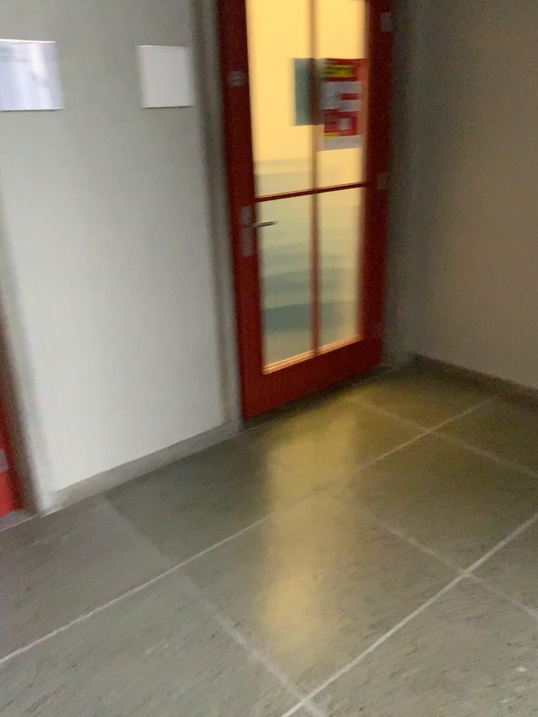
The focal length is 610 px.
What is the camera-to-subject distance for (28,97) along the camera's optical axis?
2027 mm

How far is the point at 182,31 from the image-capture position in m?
2.33

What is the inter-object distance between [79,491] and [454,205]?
242 cm

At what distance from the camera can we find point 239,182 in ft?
8.80

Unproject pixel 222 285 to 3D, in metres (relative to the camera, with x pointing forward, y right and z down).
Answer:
(2.74, -0.21, -0.33)

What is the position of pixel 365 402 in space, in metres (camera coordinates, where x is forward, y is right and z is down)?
(3.29, 0.52, 0.24)

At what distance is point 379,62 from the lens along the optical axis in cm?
311

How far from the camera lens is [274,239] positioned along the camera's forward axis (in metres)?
2.97

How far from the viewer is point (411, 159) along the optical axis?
333 centimetres

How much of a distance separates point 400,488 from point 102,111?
73.4 inches

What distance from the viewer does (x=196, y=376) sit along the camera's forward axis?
2.80 meters

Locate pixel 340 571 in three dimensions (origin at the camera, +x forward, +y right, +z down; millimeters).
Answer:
(2063, 239, 718)

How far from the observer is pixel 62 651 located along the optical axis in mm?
1786

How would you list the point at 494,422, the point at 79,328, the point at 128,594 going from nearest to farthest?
1. the point at 128,594
2. the point at 79,328
3. the point at 494,422

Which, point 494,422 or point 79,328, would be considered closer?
point 79,328

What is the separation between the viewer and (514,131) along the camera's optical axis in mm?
2954

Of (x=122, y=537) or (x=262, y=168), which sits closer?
(x=122, y=537)

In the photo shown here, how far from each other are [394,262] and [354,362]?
2.07 ft

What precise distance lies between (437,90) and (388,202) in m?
0.62

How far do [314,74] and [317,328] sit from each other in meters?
1.28

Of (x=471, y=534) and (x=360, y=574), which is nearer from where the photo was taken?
(x=360, y=574)

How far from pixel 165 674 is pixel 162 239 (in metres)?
1.59

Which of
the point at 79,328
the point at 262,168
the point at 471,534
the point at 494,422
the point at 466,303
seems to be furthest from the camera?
the point at 466,303
